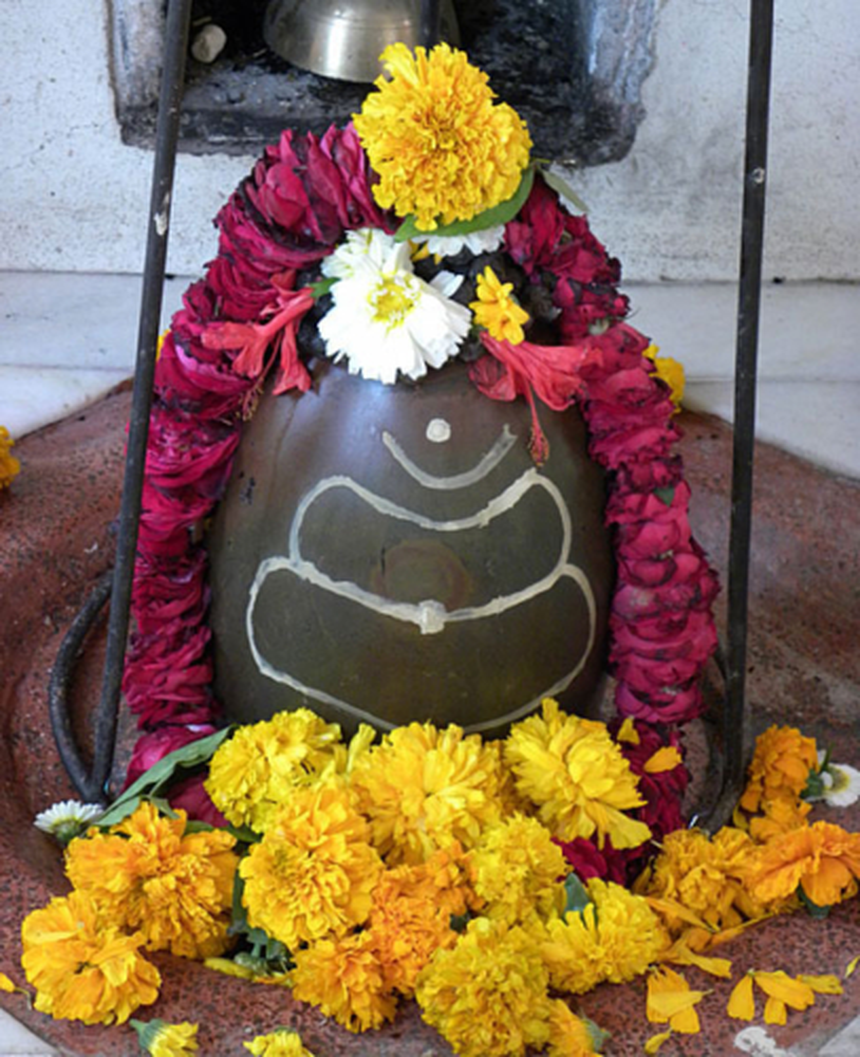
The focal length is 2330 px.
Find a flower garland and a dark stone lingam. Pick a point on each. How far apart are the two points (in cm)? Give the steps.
Flower garland: pixel (351, 237), depth ≈ 85.9 cm
Dark stone lingam: pixel (408, 557), depth ≈ 87.0 cm
Difference in the image plane ≈ 11.9 cm
Depth difference = 87.0 − 85.9 = 1.1 cm
Total distance = √(difference in the image plane² + depth difference²) = √(11.9² + 1.1²) = 12.0 cm
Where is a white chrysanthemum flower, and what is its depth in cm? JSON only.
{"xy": [389, 311], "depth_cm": 84.6}
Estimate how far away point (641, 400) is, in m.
0.89
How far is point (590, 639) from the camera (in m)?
0.92
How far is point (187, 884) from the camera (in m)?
0.85
